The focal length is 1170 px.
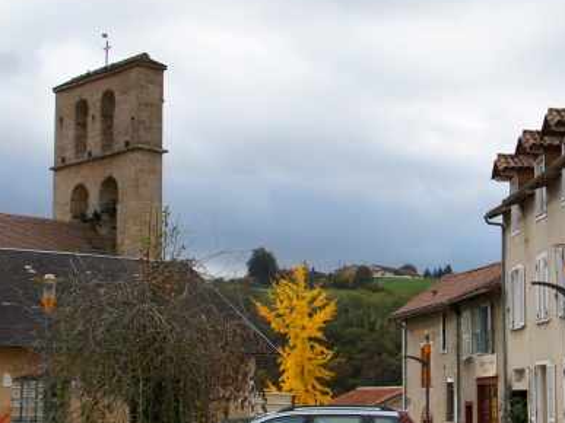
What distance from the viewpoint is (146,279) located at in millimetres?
12278

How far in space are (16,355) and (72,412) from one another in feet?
72.8

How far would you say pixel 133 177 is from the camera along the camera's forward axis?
49270mm

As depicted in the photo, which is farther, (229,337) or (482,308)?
(482,308)

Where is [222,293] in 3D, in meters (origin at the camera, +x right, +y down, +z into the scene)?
(-0.65, 0.90, 12.77)

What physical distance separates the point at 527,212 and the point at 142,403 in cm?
2039

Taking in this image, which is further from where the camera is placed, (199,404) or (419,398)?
(419,398)

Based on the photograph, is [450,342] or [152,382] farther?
[450,342]

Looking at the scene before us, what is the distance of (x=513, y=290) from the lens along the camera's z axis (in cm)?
3171

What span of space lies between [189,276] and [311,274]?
50657 mm

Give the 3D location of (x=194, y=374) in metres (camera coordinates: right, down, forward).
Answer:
(-0.88, 1.64, 11.81)

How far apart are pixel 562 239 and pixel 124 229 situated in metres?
26.6

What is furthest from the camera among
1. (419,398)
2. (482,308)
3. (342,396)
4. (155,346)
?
(342,396)

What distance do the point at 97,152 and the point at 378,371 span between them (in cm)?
2818

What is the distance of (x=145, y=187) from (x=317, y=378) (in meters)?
15.0

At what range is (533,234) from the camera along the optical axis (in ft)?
97.3

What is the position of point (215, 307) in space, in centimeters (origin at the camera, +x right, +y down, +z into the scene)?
(-71, 102, 1245)

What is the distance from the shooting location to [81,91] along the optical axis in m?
53.2

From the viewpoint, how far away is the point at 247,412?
42.9ft

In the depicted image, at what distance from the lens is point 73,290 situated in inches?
482

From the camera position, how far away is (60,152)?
5416 centimetres

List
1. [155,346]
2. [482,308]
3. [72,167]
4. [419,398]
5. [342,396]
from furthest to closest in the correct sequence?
[342,396]
[72,167]
[419,398]
[482,308]
[155,346]

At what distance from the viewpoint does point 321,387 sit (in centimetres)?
5781
